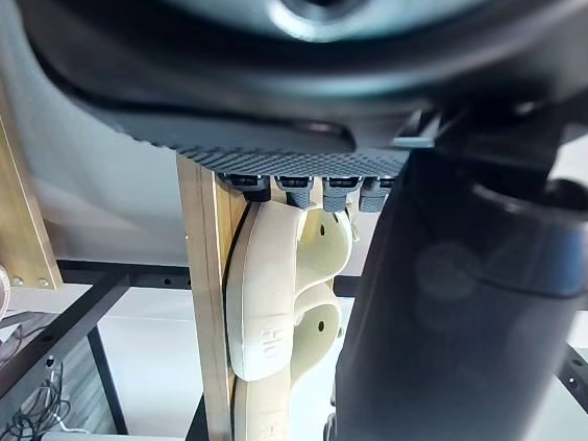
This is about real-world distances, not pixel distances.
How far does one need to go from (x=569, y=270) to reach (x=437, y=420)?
0.114ft

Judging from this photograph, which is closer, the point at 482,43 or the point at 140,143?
the point at 482,43

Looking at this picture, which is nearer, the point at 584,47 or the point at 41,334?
the point at 584,47

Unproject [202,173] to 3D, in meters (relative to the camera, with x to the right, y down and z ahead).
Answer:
(-0.026, -0.013, 0.093)

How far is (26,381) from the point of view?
0.958 feet

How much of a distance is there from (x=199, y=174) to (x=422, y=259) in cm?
6.8

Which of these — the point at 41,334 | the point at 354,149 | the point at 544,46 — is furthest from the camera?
the point at 41,334

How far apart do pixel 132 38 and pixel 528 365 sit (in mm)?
79

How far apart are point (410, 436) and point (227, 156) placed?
2.76 inches

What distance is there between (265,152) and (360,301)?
0.126 ft

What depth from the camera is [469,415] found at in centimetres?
5.1

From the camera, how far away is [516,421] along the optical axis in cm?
5.0

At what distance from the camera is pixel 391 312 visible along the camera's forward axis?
0.054 m

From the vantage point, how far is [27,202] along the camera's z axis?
1.210 feet

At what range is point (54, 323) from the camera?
345mm

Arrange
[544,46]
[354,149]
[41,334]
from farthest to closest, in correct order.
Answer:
1. [41,334]
2. [354,149]
3. [544,46]

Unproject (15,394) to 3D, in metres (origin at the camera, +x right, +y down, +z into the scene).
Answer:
(-0.244, 0.153, 0.279)

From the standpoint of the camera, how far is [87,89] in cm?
5.4

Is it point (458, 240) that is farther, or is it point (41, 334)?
point (41, 334)

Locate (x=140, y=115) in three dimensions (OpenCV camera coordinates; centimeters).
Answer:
(-2.6, -1.8, 5.7)

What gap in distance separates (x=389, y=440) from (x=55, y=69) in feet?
0.286

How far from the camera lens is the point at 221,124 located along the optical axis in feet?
0.191

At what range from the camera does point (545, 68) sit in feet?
0.129
